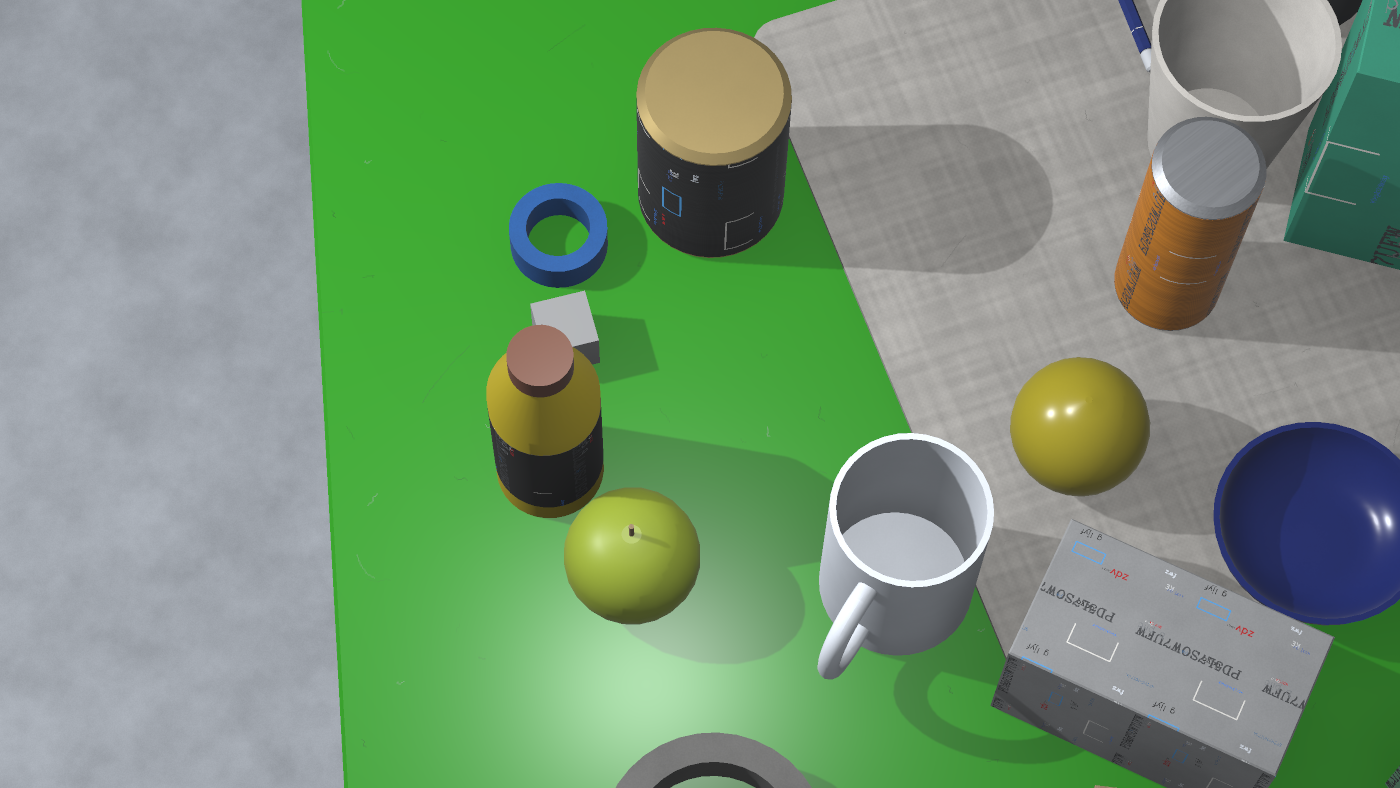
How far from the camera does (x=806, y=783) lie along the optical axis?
139.0 cm

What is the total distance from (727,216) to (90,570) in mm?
952

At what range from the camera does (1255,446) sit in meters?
1.452

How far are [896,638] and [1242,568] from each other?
0.567 ft

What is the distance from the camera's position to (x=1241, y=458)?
1.449 metres

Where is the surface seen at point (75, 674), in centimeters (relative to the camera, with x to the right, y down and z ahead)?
(-46.3, 20.8, 223.9)

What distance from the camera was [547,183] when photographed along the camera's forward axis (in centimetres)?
153.5

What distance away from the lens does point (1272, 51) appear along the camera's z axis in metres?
1.509

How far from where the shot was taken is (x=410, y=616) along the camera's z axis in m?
1.444

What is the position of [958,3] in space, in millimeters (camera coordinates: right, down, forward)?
(135, -204, 1575)

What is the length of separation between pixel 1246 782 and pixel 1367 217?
0.983ft

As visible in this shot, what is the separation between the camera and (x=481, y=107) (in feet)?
5.089

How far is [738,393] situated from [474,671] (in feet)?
0.628

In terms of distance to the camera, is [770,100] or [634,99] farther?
[634,99]

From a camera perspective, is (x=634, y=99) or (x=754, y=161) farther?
(x=634, y=99)

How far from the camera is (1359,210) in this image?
4.836 feet
